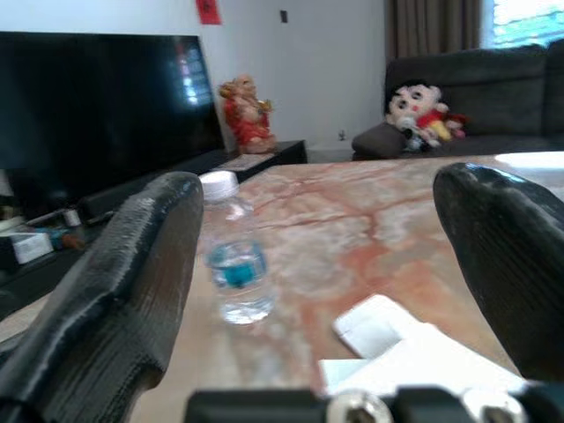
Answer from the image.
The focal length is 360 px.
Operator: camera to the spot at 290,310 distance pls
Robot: Approx. 32.6 cm.
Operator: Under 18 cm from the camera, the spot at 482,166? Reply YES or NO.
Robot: YES.
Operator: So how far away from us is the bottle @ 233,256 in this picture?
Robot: Approx. 29.1 cm.
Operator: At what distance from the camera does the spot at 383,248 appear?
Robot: Approx. 39.9 cm.
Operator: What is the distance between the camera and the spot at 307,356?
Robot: Approx. 26.9 cm.
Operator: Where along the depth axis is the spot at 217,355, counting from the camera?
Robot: Approx. 28.7 cm.
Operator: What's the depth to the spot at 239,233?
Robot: Approx. 29.0 cm.
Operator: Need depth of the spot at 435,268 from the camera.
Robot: Approx. 34.5 cm.
